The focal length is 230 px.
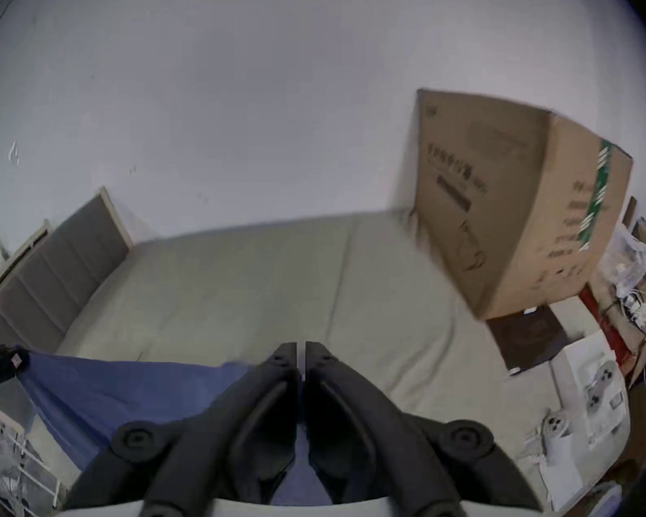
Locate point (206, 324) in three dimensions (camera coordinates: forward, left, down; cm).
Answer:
(56.9, 32.1, 18.8)

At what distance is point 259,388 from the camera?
71 mm

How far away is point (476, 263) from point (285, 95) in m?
0.80

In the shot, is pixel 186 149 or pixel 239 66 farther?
pixel 186 149

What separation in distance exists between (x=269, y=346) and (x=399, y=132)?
2.783ft

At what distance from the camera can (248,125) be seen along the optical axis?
73.5 centimetres

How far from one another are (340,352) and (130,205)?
47.57 inches

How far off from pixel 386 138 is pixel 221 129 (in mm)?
633

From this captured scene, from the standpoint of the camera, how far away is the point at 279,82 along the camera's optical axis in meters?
0.64

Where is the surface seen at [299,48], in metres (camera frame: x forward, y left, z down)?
(0.563, 0.058, -0.709)

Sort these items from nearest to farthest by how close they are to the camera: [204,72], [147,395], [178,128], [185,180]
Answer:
1. [147,395]
2. [204,72]
3. [178,128]
4. [185,180]

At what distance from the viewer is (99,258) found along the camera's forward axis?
2.490 ft

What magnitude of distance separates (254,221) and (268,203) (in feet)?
0.37

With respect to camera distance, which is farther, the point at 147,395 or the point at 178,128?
the point at 178,128

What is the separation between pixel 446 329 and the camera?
19.63 inches

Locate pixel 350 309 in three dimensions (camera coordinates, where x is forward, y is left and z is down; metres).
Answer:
(0.582, -0.070, 0.129)

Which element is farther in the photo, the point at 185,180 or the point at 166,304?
the point at 185,180

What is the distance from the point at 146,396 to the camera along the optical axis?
38.0cm

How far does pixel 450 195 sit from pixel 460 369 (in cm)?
48.3

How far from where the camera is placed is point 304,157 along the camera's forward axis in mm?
830

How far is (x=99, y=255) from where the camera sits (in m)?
0.76

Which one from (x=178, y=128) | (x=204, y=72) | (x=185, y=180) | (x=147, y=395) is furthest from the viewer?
(x=185, y=180)

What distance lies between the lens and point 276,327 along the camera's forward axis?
21.89 inches
